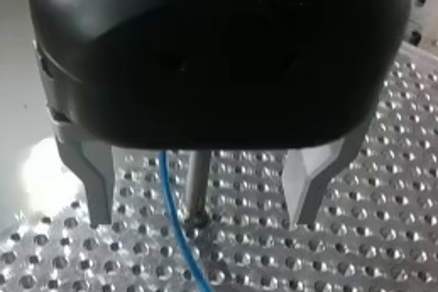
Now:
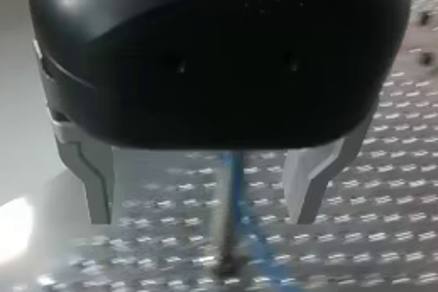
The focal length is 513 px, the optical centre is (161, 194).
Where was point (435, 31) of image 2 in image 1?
out of view
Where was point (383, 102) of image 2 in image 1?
[389, 91]
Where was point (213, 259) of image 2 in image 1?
[187, 212]
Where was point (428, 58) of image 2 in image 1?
out of view
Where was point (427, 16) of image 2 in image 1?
out of view
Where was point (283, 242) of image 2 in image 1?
[255, 206]
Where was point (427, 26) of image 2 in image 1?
out of view
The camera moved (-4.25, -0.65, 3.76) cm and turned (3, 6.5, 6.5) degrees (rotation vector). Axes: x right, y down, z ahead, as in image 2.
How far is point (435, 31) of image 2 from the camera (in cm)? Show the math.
Same point in image 1: out of view, so can't triangulate
Depth by eye ≈ 46.2 cm
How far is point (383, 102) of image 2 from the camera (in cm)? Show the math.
Same point in image 1: (389, 91)
Lens distortion: small
Without the rotation = (389, 91) rotated by (-3, -6.5, -6.5) degrees = (310, 102)
Disparity in x = 310 - 383 = -73 px
Pixels from centre = 310 - 161 = 149 px
Depth = (focal length * move right - pixels from centre * move ahead) / disparity = (513 * (-4.25) - 149 * 3.76) / (-73) = (-2180.25 - 560.24) / (-73) = -2740.49 / (-73) = 37.5 cm
